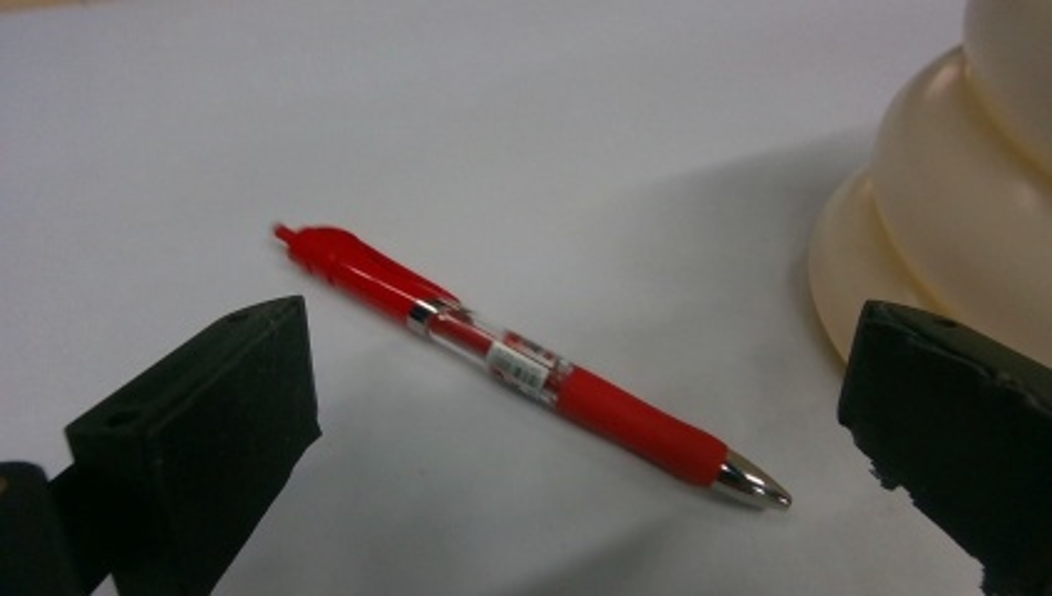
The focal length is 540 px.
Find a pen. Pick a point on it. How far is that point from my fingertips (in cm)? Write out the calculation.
Where the fingertips would meet: pixel (572, 334), depth ≈ 11.4 cm
Pen: pixel (338, 257), depth ≈ 14.8 cm
Forward = object depth − fingertip depth = 14.8 − 11.4 = 3.4 cm
Right of the fingertips ≈ -6.1 cm
Down from the fingertips ≈ -1.9 cm
Distance = √(forward² + right² + down²) = √(3.4² + (-6.1)² + (-1.9)²) = 7.2 cm
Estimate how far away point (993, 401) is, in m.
0.064
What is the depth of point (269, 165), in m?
0.183
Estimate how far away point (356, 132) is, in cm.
19.5
